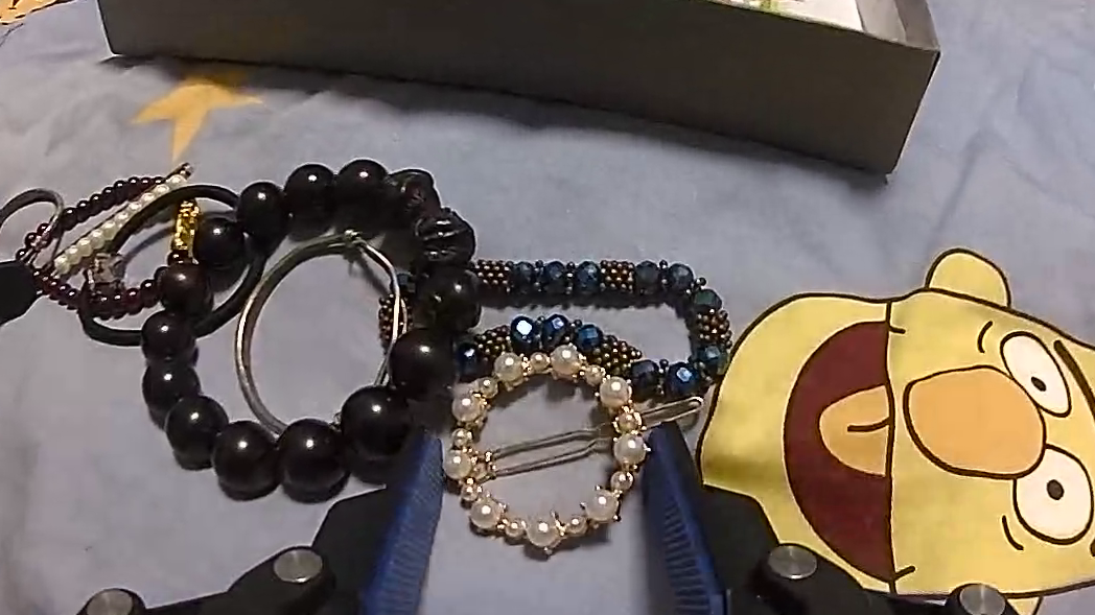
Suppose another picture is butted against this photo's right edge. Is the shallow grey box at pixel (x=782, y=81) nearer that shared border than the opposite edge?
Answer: yes
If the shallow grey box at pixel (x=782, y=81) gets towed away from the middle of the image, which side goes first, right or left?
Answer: right
